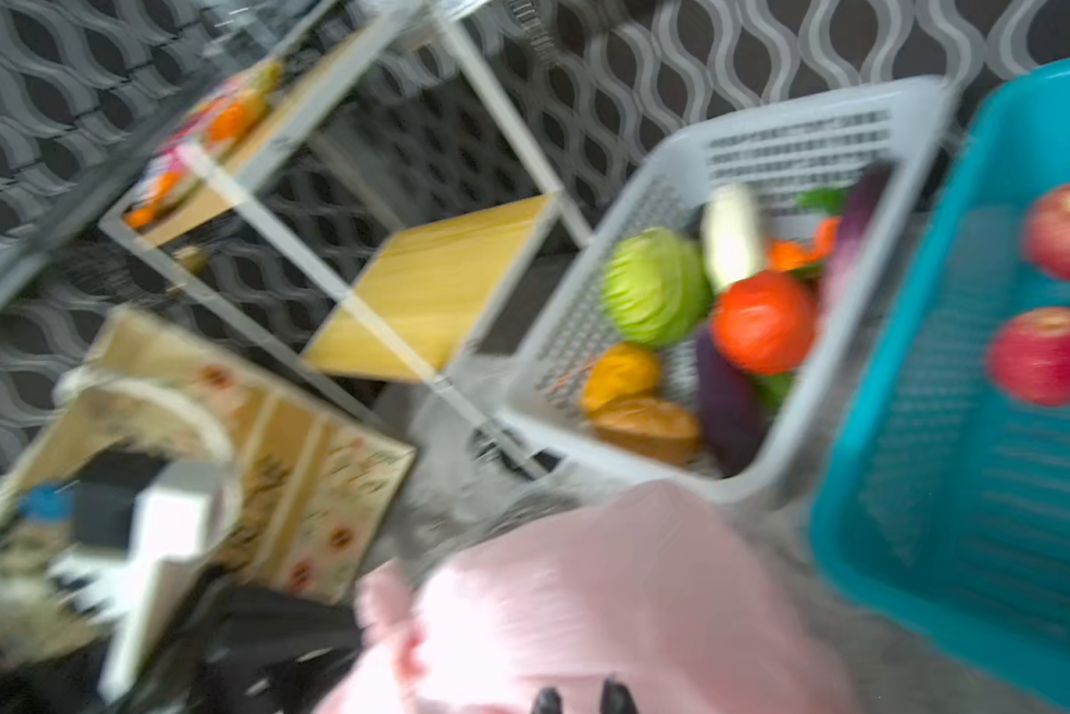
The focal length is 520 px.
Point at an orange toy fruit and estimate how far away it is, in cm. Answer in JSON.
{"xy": [766, 307], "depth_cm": 37.7}
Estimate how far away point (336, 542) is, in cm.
58.7
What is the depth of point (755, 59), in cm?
45.5
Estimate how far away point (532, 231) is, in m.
0.457
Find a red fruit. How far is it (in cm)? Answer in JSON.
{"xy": [1053, 346], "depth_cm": 29.1}
